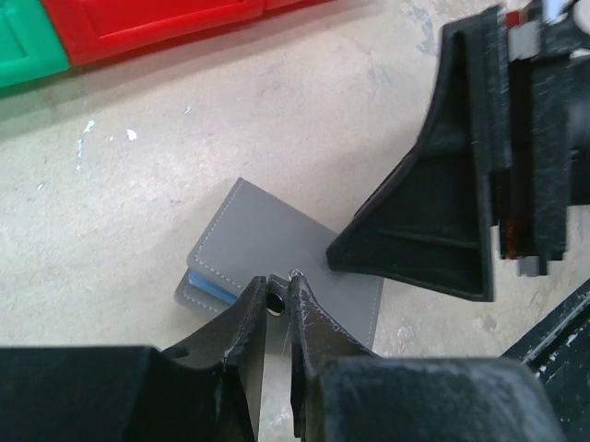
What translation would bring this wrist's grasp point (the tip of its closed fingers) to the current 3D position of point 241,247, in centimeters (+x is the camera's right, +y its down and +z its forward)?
(-2.0, -1.4, 2.8)

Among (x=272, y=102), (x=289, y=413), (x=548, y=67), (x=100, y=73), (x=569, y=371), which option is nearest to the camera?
(x=289, y=413)

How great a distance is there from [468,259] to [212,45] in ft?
0.684

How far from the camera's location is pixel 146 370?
0.032 m

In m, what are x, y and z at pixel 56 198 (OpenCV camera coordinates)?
(-0.124, -0.013, 0.182)

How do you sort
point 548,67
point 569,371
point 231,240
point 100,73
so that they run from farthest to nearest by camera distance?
point 569,371, point 100,73, point 231,240, point 548,67

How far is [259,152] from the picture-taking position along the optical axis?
0.758 ft

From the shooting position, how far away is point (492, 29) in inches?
4.08

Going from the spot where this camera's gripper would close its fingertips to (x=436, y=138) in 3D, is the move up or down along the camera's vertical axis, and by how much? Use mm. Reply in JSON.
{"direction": "up", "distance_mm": 55}

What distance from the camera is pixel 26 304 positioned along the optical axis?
0.542 feet

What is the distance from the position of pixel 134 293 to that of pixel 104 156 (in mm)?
78

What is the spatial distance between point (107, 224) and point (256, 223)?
0.079 metres

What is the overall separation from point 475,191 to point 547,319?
219 millimetres

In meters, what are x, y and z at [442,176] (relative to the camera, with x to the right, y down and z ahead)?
(0.055, -0.018, 0.137)

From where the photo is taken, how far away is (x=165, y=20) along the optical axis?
0.643 ft

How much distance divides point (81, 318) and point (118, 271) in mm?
27

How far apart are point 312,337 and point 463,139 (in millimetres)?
87

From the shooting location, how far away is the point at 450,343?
244 mm

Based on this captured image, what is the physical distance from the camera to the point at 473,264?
0.145 meters

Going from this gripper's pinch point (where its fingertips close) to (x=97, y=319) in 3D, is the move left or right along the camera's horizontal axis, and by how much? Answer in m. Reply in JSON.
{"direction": "left", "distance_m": 0.091}

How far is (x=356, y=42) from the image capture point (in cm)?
29.0

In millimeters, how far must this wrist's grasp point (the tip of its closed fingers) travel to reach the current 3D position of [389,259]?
55

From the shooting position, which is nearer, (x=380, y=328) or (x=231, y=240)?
(x=231, y=240)

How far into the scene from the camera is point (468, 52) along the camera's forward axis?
0.108 m

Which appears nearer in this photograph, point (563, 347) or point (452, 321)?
point (452, 321)

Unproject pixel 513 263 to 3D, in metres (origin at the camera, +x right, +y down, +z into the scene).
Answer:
(0.172, 0.032, 0.286)

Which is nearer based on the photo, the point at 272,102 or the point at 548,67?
the point at 548,67
